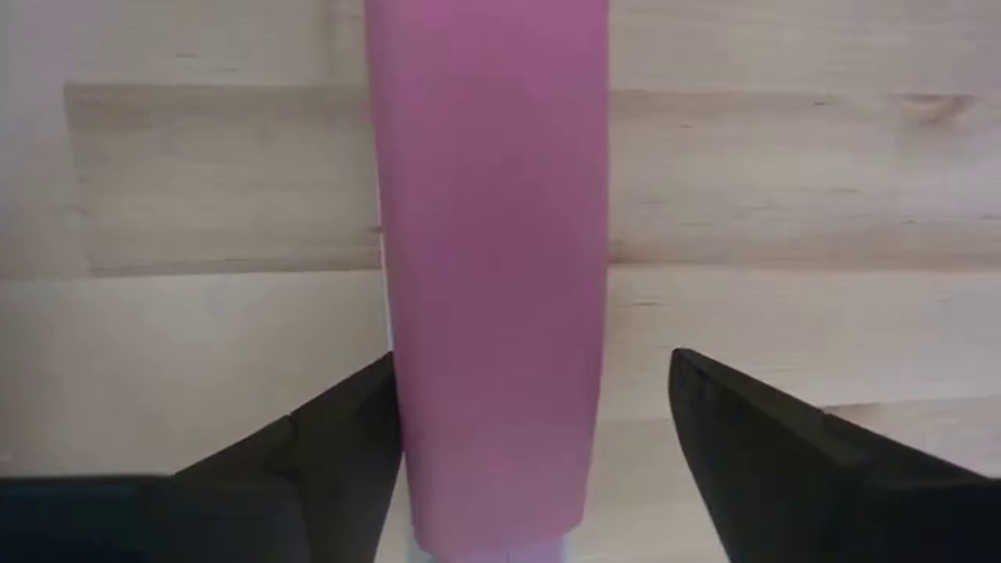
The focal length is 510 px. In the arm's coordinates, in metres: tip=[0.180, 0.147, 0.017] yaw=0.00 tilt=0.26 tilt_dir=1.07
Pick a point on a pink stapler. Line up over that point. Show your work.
Pink stapler: pixel (488, 282)
Where the gripper would land: (545, 371)
Gap right in the image ≈ -0.015 m
Gap up in the image ≈ 0.023 m
Image right, in the arm's axes = (cos(yaw), sin(yaw)) = (cos(0.00), sin(0.00)) = (1.000, 0.000)
Image up, in the arm's axes = (-sin(yaw), cos(yaw)) = (0.000, 1.000)
Move = gap right * image right + gap up * image up = -0.015 * (1.000, 0.000) + 0.023 * (0.000, 1.000) = (-0.015, 0.023) m
Goal = tip + move = (0.180, 0.147) + (-0.015, 0.023) = (0.165, 0.170) m
Length of the move = sqrt((-0.015)^2 + 0.023^2) = 0.027 m
Lined up before the move (within 0.02 m)? 0.027 >= 0.02, so no
